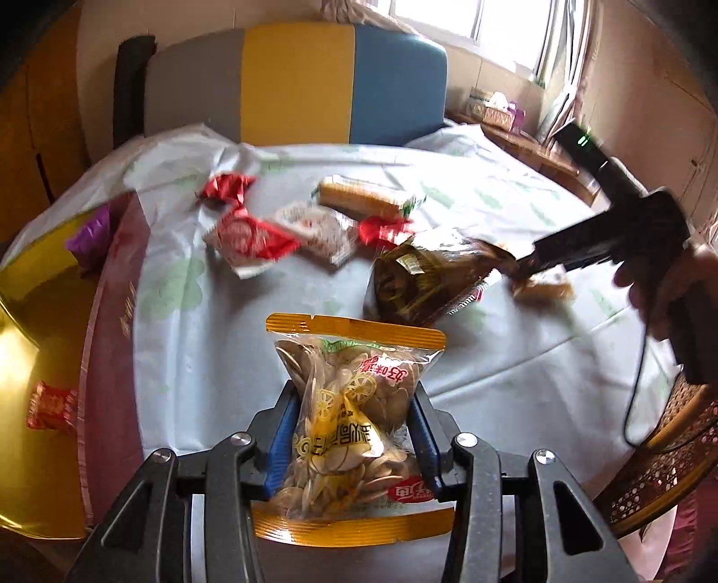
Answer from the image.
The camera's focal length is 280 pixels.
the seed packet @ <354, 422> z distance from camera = 4 inches
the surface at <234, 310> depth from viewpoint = 7 inches
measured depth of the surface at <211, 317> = 6 inches
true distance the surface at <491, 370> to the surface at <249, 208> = 10 inches
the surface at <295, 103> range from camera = 28 inches
